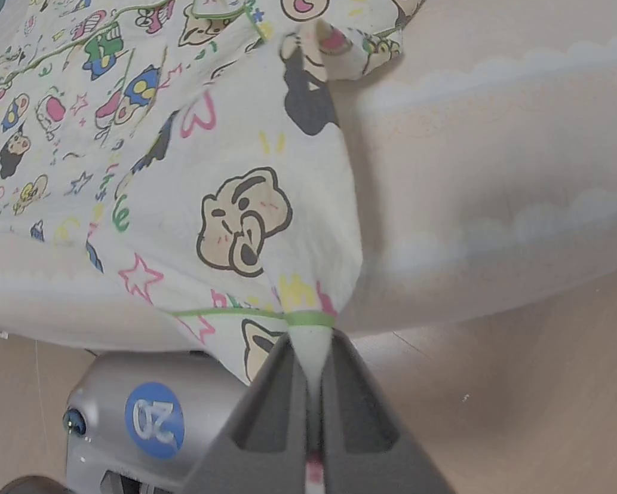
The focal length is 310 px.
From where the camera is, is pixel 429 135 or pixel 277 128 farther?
pixel 429 135

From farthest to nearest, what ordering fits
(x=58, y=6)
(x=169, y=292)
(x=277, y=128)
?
(x=58, y=6) > (x=169, y=292) > (x=277, y=128)

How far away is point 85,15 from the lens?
0.235 metres

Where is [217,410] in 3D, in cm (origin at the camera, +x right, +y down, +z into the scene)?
(-10.2, 19.0, 34.0)

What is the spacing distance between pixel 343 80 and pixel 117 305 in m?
0.188

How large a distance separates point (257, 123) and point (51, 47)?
35.2cm

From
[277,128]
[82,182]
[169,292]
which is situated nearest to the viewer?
[277,128]

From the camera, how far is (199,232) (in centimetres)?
11.3

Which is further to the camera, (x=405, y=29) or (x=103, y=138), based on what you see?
(x=103, y=138)

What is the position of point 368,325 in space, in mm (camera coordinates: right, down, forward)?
(29, 39, 151)

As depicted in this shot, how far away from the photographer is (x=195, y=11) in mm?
157

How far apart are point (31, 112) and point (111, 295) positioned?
230 mm

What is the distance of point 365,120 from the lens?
139 millimetres

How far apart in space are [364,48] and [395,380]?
521mm

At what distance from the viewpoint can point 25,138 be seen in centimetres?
22.4

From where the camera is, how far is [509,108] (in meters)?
0.120

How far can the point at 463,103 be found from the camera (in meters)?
0.127

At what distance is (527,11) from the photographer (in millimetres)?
119

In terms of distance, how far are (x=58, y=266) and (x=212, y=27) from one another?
0.204 meters

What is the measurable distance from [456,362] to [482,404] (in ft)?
0.289

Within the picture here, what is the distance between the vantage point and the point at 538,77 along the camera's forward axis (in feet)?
0.382

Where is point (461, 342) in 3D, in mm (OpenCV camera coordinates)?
(251, 167, 491)
